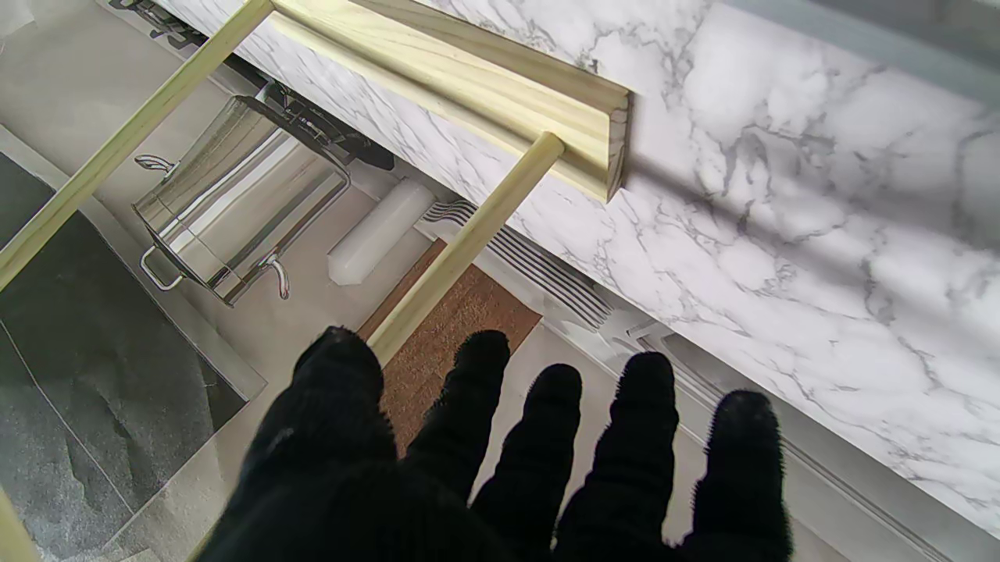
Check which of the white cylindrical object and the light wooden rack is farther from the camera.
The white cylindrical object

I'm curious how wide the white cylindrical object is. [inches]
2.1 inches

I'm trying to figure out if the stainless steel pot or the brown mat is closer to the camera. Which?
The brown mat

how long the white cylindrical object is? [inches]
6.4 inches

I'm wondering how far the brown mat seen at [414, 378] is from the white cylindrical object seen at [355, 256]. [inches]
6.6 inches

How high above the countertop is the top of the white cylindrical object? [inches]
6.1 inches

